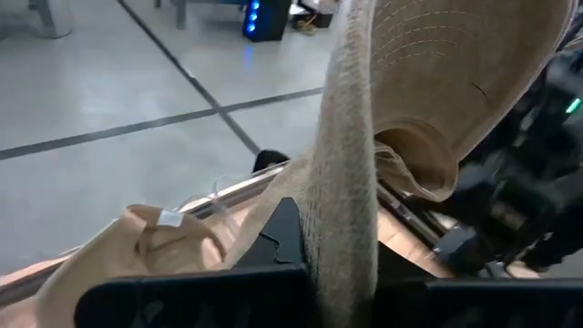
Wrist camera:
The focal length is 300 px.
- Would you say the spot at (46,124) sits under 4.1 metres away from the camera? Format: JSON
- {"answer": true}
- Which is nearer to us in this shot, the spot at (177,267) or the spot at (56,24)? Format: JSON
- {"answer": "spot at (177,267)"}
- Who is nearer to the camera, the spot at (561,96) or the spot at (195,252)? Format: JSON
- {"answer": "spot at (561,96)"}
